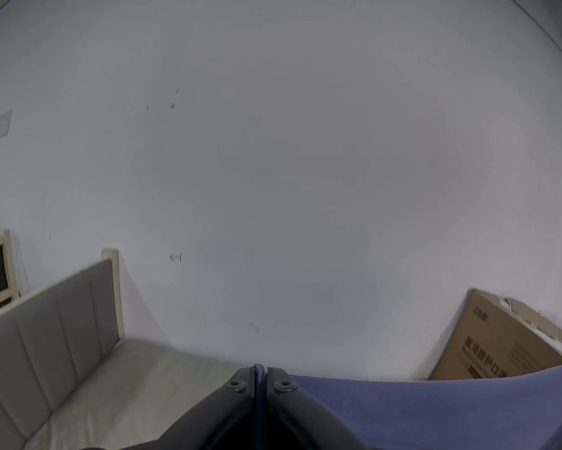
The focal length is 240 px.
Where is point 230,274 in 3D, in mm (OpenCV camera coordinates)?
(-170, 164, 783)

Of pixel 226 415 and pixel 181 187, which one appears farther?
pixel 181 187

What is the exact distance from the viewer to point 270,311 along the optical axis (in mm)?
838

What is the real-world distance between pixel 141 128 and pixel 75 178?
0.887ft

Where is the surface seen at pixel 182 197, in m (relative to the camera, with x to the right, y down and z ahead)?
(-0.300, -0.093, 0.699)

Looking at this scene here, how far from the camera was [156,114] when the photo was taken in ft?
2.063

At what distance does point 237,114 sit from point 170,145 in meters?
0.224

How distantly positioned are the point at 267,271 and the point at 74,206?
700mm

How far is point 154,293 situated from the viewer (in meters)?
0.723

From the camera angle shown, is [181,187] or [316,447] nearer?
[316,447]

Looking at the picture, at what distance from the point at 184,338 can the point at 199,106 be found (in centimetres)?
81.1

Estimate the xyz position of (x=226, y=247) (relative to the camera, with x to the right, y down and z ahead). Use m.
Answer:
(-0.175, 0.071, 0.764)

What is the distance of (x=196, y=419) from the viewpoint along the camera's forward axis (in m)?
0.054

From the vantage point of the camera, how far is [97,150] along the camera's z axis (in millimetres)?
591

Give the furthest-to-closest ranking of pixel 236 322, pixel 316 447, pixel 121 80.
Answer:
1. pixel 236 322
2. pixel 121 80
3. pixel 316 447

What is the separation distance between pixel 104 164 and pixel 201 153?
314 mm

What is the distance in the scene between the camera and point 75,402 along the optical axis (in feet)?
1.402

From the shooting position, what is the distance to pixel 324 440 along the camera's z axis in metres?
0.049

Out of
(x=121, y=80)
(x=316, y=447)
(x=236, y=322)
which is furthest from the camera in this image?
(x=236, y=322)

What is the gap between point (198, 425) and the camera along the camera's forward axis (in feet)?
0.170

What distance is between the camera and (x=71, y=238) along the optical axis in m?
0.602

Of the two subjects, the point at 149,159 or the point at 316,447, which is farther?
the point at 149,159

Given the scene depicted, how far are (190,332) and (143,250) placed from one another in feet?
1.158
